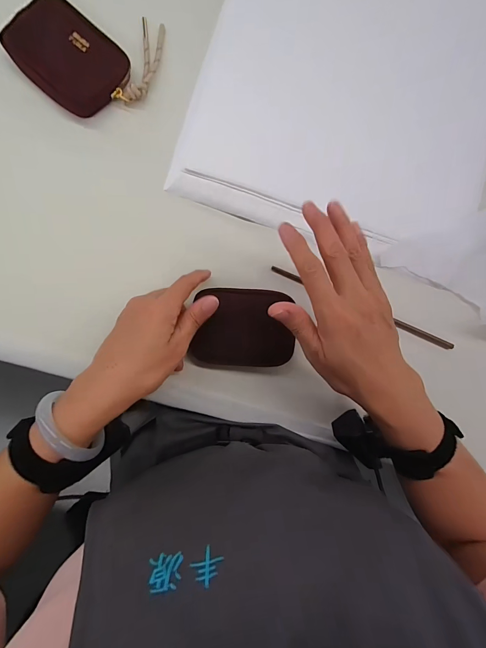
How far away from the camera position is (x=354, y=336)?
0.241 metres

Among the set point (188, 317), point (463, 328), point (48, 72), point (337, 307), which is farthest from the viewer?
point (463, 328)

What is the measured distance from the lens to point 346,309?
23.9cm

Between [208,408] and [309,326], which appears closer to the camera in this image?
[309,326]

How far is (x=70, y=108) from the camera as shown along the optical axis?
32.6 cm

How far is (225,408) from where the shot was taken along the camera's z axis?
0.369 meters

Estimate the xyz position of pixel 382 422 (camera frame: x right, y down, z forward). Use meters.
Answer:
(0.119, 0.084, 0.266)

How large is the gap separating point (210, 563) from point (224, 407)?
20.5 cm

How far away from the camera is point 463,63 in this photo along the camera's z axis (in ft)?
1.282

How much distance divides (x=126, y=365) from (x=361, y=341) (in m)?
0.188

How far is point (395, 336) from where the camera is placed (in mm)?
264

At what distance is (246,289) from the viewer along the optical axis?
0.352 meters

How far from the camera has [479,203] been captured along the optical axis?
38.8 cm

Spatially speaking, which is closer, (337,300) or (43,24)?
(337,300)

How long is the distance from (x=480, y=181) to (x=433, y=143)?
0.242 feet

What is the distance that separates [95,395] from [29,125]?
0.288m

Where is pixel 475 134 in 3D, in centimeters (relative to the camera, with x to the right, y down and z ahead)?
(28.3, -23.0, 37.9)

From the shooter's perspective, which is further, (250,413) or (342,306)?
(250,413)

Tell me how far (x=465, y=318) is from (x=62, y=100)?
20.42 inches

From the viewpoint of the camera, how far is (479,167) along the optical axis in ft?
1.252

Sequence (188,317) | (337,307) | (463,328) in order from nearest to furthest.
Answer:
(337,307), (188,317), (463,328)

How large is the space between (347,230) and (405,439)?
0.187 metres

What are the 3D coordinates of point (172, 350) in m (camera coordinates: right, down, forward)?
(-0.061, 0.023, 0.272)
